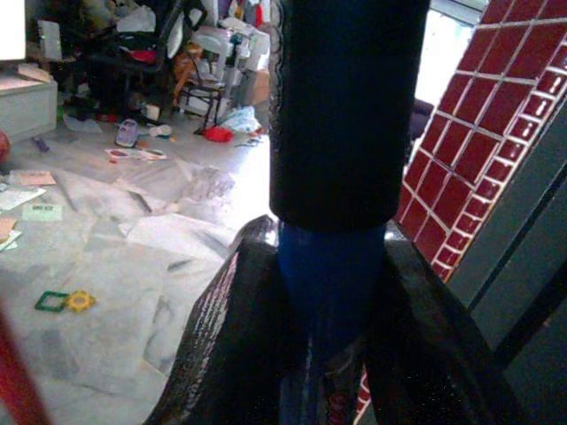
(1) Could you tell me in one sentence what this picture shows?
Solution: A dark, tube-like object fills the middle of the view, with a cluttered room behind it that has a pale marble-look floor scattered with small items and a red tiled surface on the right.
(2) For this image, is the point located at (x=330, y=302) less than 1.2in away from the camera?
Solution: Nope.
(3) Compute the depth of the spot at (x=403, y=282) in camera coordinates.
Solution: I'd estimate 2.5in.
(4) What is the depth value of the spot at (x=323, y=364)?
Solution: About 2.9in from the camera.
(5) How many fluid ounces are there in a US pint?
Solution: 16 fluid ounces
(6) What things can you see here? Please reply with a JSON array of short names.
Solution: ["dark cylindrical object with a blue section", "red tiles", "marble-look floor", "papers", "green square frame", "yellow gear-shaped item", "shoe", "chair", "white cabinet", "red item on the floor"]
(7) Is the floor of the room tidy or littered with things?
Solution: The floor is littered with papers and small items.
